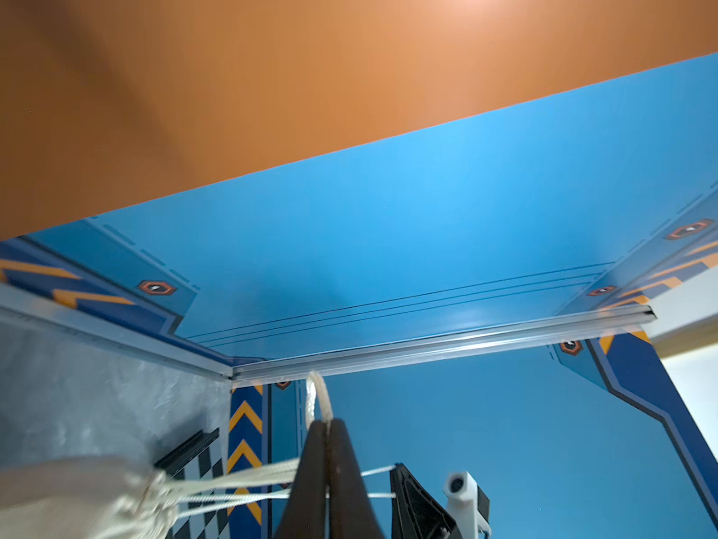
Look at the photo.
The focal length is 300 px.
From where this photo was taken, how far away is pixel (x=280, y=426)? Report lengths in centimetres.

Pixel (x=280, y=426) sits about 73.1 centimetres away.

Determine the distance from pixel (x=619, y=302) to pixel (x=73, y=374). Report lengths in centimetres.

Roughly 95.4 centimetres in a straight line.

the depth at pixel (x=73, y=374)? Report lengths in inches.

Roughly 13.5 inches.

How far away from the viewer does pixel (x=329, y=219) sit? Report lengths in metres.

It's about 0.305 metres away.

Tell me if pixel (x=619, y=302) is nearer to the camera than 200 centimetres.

Yes

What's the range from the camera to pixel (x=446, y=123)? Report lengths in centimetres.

The camera is 22.7 centimetres from pixel (x=446, y=123).

